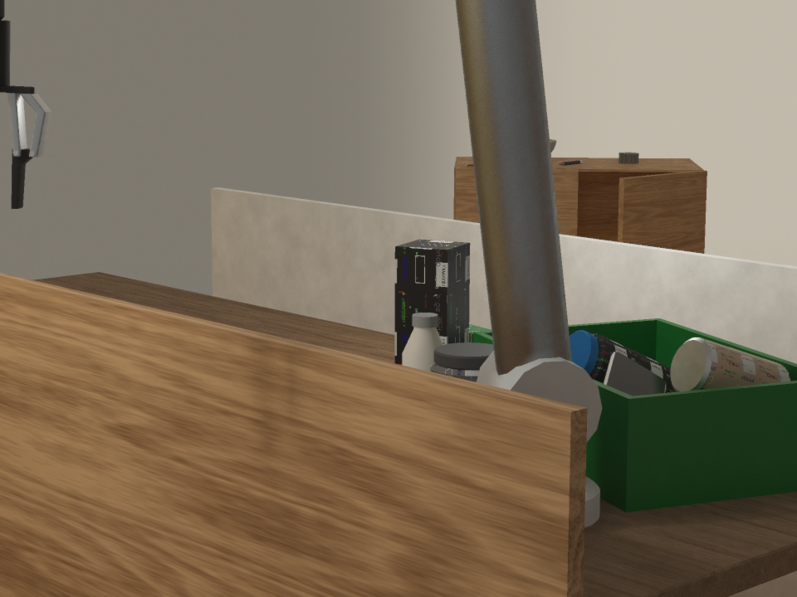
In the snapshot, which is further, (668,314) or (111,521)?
(668,314)

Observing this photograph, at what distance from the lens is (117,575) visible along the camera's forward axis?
1.954 metres

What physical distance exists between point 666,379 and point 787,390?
0.860 feet

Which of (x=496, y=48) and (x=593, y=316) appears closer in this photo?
(x=496, y=48)

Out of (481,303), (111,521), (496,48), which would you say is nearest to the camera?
(496,48)

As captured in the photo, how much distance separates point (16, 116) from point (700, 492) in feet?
2.611

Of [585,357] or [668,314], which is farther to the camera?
[668,314]

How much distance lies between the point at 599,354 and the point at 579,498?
0.618 meters

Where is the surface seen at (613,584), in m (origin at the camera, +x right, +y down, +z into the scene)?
(0.194, 0.259, 1.560)

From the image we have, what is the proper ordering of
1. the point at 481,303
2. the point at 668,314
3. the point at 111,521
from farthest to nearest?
the point at 481,303
the point at 668,314
the point at 111,521

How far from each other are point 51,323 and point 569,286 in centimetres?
105.2

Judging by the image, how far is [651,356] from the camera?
2195mm

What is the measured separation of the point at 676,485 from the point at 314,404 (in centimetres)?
40.6

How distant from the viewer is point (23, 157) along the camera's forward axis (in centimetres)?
156.6

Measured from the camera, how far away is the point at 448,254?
212.9 centimetres

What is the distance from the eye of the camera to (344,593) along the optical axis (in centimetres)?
165.5

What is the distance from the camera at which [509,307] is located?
1.689 meters

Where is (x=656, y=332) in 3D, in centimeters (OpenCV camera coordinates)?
(32.7, 4.4, 219.2)

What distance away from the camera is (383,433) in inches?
62.46

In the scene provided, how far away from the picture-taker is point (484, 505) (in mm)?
1499

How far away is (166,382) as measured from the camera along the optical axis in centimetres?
183.7

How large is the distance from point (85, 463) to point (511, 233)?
2.014 feet

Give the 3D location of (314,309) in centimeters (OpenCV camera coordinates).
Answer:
(-16.0, 2.1, 328.8)
